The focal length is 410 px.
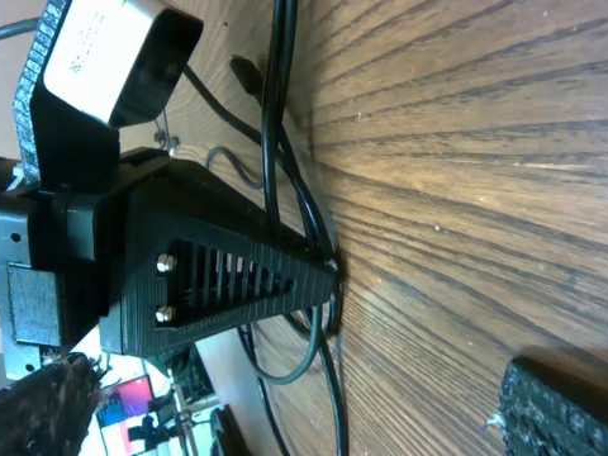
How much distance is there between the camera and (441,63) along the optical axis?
9.8cm

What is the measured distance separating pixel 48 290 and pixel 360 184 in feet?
0.342

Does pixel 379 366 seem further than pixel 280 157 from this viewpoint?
No

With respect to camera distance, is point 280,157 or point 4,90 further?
point 4,90

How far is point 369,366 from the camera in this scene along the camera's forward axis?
163 mm

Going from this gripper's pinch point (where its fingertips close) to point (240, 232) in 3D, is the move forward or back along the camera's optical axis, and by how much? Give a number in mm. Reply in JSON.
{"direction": "forward", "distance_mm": 51}

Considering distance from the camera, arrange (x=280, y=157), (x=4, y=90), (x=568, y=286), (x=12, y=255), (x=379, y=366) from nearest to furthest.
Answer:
1. (x=568, y=286)
2. (x=12, y=255)
3. (x=379, y=366)
4. (x=280, y=157)
5. (x=4, y=90)

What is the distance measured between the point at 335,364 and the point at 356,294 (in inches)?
1.97

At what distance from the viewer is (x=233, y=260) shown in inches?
6.11

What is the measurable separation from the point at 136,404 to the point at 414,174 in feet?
12.785

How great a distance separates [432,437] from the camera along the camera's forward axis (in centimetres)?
13.2

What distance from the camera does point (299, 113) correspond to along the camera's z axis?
0.577 feet

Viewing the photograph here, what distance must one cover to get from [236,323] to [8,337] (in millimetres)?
73

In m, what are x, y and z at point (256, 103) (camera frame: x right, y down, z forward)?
(-0.026, -0.068, 0.223)

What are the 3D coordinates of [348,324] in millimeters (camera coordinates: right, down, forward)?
(19, 41, 172)

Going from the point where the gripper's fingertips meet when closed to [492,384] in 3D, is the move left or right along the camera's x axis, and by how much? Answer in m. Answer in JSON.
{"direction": "right", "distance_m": 0.047}

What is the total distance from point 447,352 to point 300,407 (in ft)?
0.538

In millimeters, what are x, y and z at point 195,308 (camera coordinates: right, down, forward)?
(-41, 31, 157)

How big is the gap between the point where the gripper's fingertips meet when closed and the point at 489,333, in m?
0.047

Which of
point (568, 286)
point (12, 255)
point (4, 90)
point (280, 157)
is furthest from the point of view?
point (4, 90)

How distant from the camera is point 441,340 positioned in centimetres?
11.9

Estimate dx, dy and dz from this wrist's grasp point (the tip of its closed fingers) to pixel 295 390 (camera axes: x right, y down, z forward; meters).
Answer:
(-0.006, 0.068, 0.163)

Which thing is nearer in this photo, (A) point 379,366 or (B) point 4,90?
(A) point 379,366

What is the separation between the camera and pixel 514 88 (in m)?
0.082

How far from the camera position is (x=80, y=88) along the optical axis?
125 millimetres

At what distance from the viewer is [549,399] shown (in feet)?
0.252

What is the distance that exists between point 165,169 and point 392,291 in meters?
0.100
